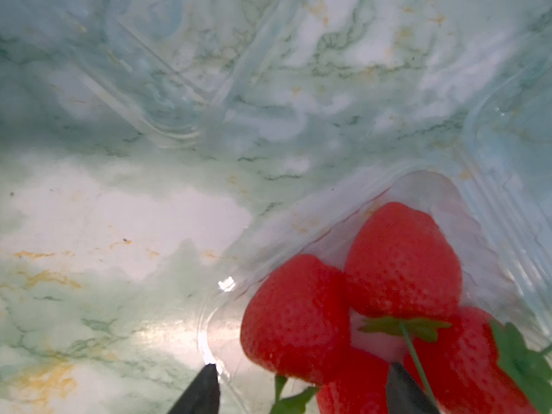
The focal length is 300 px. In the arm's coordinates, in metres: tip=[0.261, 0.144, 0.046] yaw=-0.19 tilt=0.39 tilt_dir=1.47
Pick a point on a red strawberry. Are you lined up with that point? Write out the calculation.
Red strawberry: pixel (293, 337)
Where the gripper would land: (293, 374)
Offset right in the picture: about 0.000 m
Offset up in the picture: about 0.011 m
Picture right, in the arm's axes = (cos(yaw), sin(yaw)) = (cos(-0.19), sin(-0.19)) = (0.982, -0.189)
Picture up, in the arm's axes = (-sin(yaw), cos(yaw)) = (0.189, 0.982)
Move = offset right * picture right + offset up * picture up = 0.000 * (0.982, -0.189) + 0.011 * (0.189, 0.982) = (0.002, 0.011) m
Goal = tip + move = (0.261, 0.144) + (0.002, 0.011) = (0.263, 0.155) m
Length of the move = sqrt(0.002^2 + 0.011^2) = 0.011 m
Lined up (within 0.02 m)? 0.011 < 0.02, so yes
